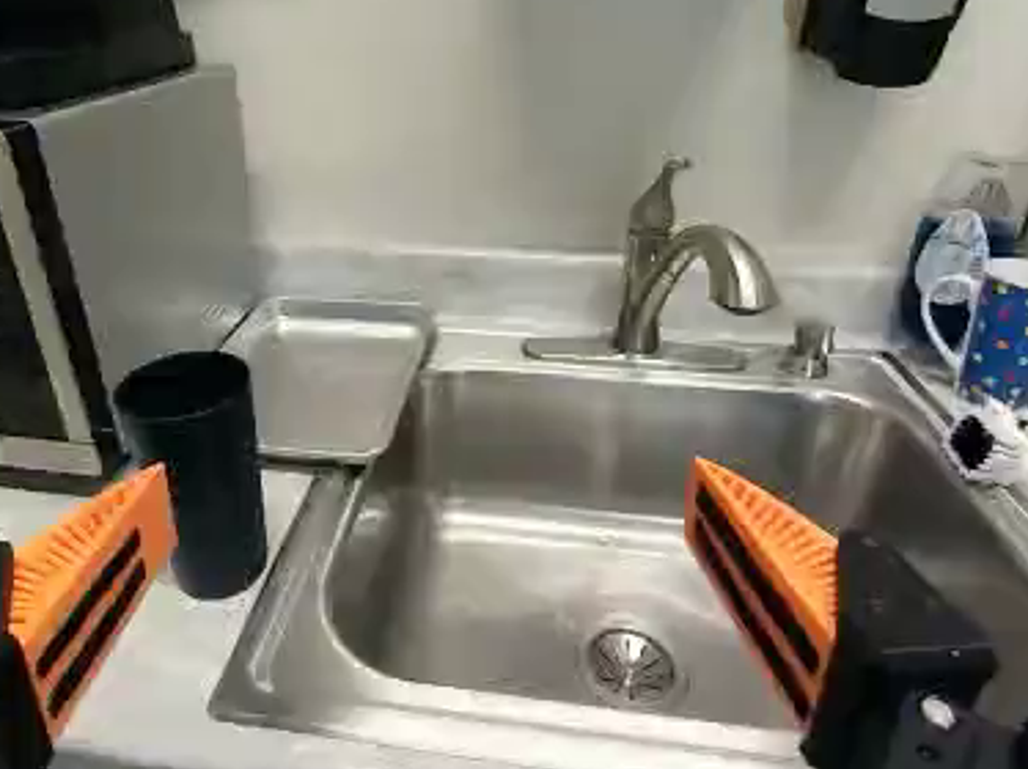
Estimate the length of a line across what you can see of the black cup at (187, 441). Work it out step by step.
True size ≈ 17.7 cm
Edge pixels: (177, 356), (207, 596)
Size in pixels = √((207 - 177)² + (596 - 356)²) = 242 px
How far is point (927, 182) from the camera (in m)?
0.74
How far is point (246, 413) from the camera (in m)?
0.44
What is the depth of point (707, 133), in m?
0.75
